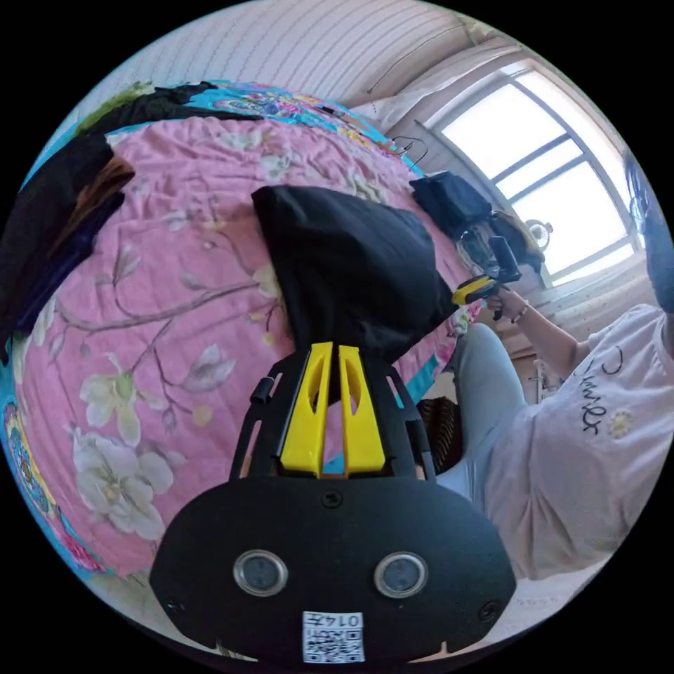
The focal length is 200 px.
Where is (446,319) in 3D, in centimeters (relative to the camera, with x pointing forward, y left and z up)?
(48.8, -29.1, 6.5)

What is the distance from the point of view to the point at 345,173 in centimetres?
48.0

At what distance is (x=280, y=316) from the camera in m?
0.243

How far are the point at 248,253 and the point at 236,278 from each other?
0.044 meters

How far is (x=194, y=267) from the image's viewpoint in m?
0.193

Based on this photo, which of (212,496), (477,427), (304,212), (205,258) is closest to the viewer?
(212,496)

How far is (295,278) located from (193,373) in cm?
17.2

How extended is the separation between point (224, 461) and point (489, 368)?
67.2cm

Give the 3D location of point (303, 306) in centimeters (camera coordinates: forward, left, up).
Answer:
(25.5, 4.6, 4.9)

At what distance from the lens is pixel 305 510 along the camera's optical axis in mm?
42

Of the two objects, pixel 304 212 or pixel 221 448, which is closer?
pixel 221 448

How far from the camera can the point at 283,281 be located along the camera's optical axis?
0.249 meters

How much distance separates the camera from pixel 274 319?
0.785ft

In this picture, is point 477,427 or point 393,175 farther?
point 393,175

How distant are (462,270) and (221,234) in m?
0.860

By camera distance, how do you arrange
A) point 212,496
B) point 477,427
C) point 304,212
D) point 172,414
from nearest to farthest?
point 212,496, point 172,414, point 304,212, point 477,427

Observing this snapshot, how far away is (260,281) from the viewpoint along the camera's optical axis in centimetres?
23.8

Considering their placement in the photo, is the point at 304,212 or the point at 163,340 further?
the point at 304,212

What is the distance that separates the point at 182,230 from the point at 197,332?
15.4cm

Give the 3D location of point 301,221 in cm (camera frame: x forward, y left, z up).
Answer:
(24.5, 5.2, 17.2)

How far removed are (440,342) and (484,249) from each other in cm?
69.7

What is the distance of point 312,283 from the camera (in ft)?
0.851

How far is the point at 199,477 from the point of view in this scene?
14.6 cm
